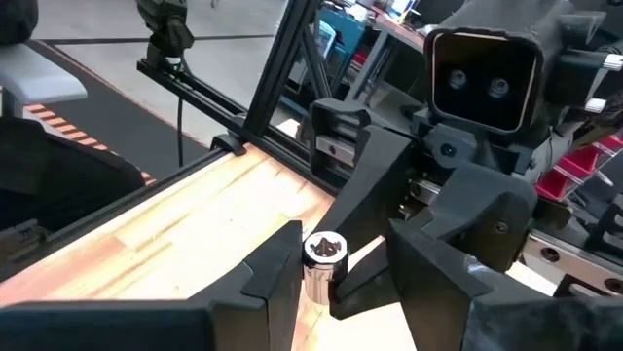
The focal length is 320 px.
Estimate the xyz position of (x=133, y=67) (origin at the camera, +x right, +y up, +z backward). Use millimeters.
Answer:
(-1192, 726, -2086)

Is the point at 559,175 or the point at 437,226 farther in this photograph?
the point at 559,175

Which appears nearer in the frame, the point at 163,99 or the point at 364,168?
the point at 364,168

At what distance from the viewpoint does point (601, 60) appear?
11.3 cm

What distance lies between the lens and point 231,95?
239.0 cm

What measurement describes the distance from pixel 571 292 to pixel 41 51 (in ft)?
8.178

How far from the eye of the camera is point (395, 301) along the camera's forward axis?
0.120m

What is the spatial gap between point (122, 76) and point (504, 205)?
2.311 m

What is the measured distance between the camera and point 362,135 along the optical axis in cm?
16.0

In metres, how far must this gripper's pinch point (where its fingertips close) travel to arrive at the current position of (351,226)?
0.021

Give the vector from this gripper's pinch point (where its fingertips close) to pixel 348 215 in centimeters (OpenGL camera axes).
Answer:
(0.4, 0.3, -1.6)

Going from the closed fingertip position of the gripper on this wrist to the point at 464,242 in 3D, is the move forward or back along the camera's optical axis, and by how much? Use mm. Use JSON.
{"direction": "forward", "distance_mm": 21}

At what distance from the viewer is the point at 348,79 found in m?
2.469

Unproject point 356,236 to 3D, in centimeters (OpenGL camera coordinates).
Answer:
(1.9, -2.6, -13.6)

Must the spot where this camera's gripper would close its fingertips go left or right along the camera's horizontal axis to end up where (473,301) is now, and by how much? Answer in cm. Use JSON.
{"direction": "right", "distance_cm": 2.0}

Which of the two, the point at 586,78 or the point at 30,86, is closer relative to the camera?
the point at 586,78

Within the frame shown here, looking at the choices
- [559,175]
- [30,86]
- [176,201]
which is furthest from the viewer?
[559,175]

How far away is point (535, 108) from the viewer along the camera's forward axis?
12.7 centimetres

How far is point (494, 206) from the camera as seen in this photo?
0.385ft

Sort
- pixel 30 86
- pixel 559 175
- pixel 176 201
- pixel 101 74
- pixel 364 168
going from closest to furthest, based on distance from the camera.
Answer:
pixel 364 168 < pixel 176 201 < pixel 30 86 < pixel 101 74 < pixel 559 175

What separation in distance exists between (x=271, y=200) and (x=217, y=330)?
0.472 metres

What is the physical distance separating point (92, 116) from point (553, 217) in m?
1.920

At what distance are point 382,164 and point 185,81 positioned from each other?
61.4 centimetres

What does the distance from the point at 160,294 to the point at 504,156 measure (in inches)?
12.90

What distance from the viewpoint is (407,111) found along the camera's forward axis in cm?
281.2

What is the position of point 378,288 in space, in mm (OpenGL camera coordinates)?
(23, -39, -111)

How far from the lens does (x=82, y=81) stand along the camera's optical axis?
68.88 inches
